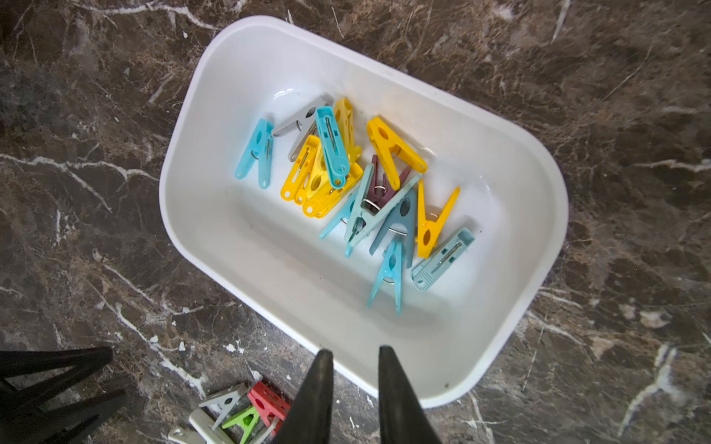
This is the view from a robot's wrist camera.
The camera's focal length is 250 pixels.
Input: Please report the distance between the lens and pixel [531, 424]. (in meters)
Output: 0.191
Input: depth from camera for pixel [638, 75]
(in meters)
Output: 0.165
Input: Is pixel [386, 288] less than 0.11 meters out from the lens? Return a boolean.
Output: False
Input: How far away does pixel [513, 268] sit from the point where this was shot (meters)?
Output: 0.144
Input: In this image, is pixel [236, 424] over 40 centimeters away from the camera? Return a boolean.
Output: False
